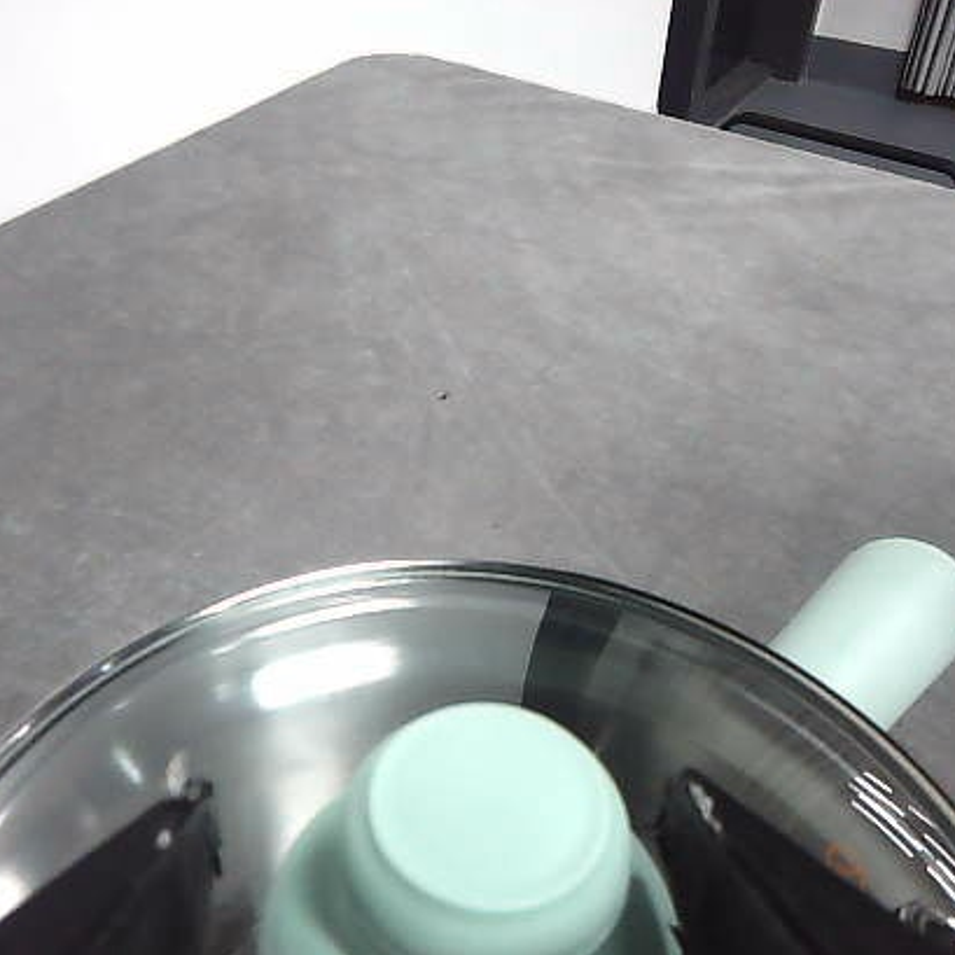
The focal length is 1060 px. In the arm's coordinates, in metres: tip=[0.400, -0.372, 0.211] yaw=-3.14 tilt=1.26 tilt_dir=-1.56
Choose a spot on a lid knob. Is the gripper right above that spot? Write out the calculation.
Lid knob: pixel (475, 860)
Spot straight below the gripper: (453, 809)
Gap right in the image ≈ 0.003 m
Gap up in the image ≈ -0.015 m
Image right, in the arm's axes = (cos(yaw), sin(yaw)) = (cos(-3.14), sin(-3.14)) = (-1.000, -0.002)
Image up, in the arm's axes = (-sin(yaw), cos(yaw)) = (0.002, -1.000)
Move = gap right · image right + gap up · image up = 0.003 · (-1.000, -0.002) + (-0.015) · (0.002, -1.000) = (-0.003, 0.015) m
Target = tip + move = (0.400, -0.372) + (-0.003, 0.015) = (0.397, -0.357) m
Distance to move = √((-0.003)² + 0.015²) = 0.015 m
Lined up (within 0.02 m)? 0.015 < 0.02, so yes
